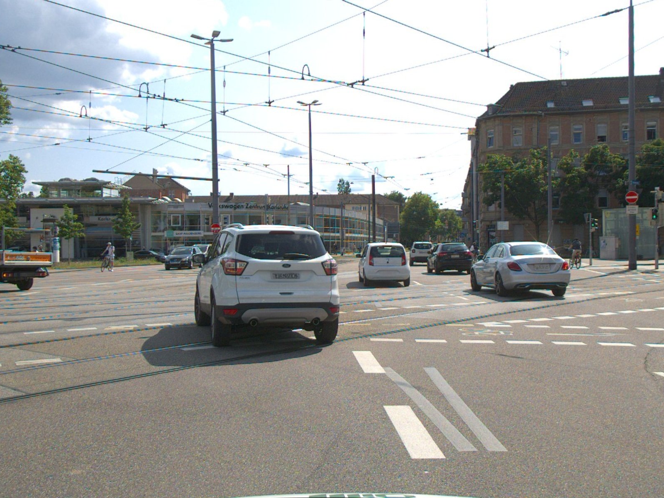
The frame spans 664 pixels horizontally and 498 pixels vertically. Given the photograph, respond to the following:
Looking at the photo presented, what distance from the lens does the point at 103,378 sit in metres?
7.27

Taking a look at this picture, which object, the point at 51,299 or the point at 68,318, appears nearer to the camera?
the point at 68,318

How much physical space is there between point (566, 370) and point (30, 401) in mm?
5892

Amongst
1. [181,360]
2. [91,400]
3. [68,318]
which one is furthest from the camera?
[68,318]

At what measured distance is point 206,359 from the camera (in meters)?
8.43

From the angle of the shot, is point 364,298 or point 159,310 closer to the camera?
point 159,310

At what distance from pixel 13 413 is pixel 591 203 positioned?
69.9 m

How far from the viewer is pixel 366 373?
7626mm

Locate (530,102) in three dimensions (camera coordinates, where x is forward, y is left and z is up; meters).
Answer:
(77.93, -23.01, 16.19)

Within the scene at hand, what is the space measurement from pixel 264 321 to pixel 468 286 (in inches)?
574

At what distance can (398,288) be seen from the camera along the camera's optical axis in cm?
2223

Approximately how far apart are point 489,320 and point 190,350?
5.92 meters

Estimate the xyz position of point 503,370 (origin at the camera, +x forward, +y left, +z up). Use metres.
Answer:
(7.90, -2.01, -1.36)

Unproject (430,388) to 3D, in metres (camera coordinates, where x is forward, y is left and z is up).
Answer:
(6.98, -1.02, -1.38)

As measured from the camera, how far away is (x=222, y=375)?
7.45 metres

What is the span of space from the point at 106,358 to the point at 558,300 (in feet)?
37.5

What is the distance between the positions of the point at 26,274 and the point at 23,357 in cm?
1460

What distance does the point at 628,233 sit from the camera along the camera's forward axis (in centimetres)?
5628

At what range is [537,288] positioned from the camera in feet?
56.4

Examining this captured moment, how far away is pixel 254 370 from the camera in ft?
25.4

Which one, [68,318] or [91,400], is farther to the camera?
[68,318]

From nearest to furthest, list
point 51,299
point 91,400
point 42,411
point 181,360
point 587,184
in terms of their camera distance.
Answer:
point 42,411 → point 91,400 → point 181,360 → point 51,299 → point 587,184

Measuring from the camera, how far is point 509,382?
7.22 meters
